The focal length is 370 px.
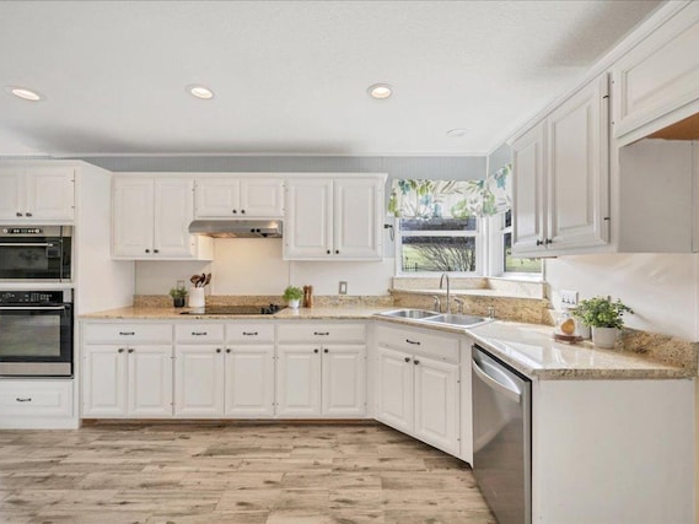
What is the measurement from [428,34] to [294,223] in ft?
6.37

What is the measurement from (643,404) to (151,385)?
10.6 feet

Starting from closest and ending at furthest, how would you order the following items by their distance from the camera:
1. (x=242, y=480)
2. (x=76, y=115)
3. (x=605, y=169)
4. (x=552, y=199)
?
1. (x=605, y=169)
2. (x=552, y=199)
3. (x=242, y=480)
4. (x=76, y=115)

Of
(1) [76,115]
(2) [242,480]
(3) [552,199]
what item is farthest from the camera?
(1) [76,115]

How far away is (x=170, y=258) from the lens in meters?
3.38

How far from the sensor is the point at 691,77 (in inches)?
46.2

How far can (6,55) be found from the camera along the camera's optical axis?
2.07m

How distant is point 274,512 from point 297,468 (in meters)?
0.41

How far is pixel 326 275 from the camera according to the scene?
3.67m

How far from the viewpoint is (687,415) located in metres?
1.47

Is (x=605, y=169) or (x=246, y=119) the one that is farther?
(x=246, y=119)

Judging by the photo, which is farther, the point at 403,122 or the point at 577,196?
the point at 403,122

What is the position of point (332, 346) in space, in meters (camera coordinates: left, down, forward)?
(0.14, 0.69, 2.97)

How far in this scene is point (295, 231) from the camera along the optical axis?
3.34 m

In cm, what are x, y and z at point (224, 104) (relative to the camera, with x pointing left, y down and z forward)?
(89, -112, 262)

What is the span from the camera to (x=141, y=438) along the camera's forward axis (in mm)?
2835

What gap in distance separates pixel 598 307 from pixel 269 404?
242 centimetres

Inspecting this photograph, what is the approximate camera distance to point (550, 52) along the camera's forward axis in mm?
1913

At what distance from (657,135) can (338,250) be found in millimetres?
2370

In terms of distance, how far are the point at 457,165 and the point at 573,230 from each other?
2.05 m

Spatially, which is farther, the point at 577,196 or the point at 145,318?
the point at 145,318

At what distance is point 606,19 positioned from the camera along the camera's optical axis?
5.41 ft

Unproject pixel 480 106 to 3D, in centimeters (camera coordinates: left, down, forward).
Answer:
(-94, -111, 258)
